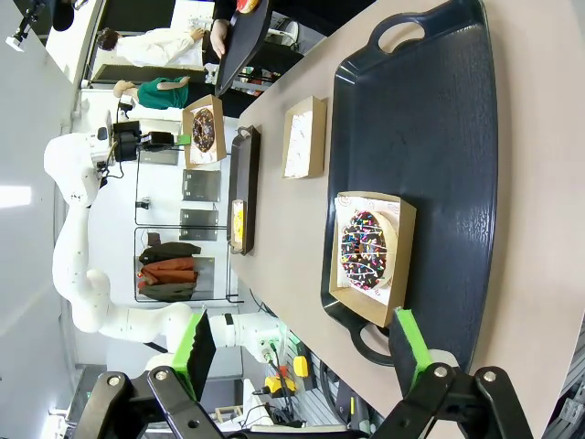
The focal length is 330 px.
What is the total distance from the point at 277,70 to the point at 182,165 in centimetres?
204.8

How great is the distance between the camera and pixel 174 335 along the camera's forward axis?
1007 millimetres

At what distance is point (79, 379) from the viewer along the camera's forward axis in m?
3.59

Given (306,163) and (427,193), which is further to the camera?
(306,163)

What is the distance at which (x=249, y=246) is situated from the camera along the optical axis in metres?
0.96

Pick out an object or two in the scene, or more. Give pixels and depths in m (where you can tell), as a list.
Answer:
- boxed purple sprinkled donut (367, 250): 0.366 m
- empty paper-lined box (303, 139)

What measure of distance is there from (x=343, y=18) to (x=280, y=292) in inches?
26.39

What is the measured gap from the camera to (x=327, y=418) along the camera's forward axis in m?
0.80

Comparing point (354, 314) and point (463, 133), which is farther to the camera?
point (354, 314)

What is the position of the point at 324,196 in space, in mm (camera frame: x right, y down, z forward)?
(55, -54, 567)

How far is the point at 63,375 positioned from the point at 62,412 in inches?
20.82

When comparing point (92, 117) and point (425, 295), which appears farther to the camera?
point (92, 117)

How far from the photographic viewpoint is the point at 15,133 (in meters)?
1.98

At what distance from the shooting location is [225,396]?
4494mm

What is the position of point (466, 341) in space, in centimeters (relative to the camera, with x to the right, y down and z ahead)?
(16.8, 11.0, 27.8)

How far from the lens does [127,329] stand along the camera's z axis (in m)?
0.94

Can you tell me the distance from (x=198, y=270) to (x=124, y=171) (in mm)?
1583

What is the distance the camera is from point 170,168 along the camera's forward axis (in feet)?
12.78
